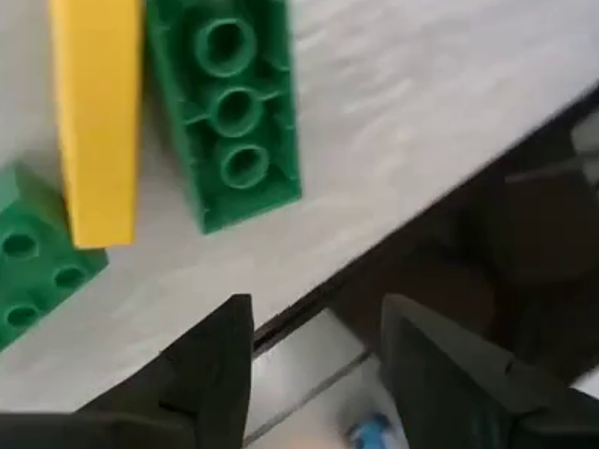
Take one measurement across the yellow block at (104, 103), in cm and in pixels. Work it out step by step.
True size: about 1.7 cm
Endpoints: (56, 103), (141, 103)
Size in the image = 141 - 56 = 85 px
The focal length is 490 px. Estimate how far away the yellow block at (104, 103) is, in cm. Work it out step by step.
Distance = focal length * true size / size in the image = 490 * 1.7 / 85 = 9.8 cm
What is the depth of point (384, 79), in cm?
16.3
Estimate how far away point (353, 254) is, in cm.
21.0
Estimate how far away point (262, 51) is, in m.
0.114
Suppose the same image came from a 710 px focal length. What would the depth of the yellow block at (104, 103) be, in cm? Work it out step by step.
Distance = focal length * true size / size in the image = 710 * 1.7 / 85 = 14.2 cm
